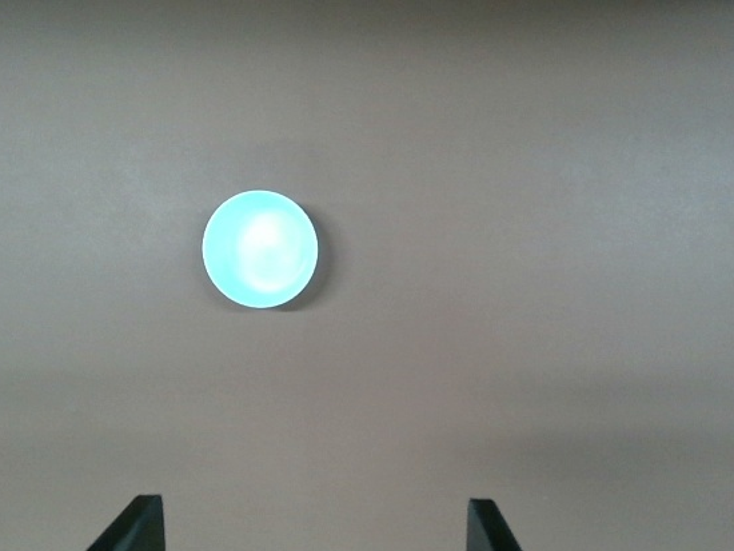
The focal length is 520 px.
I'm about to grab the blue bowl at 260,248. How wide is it, in mm? Leave out the unit.
124

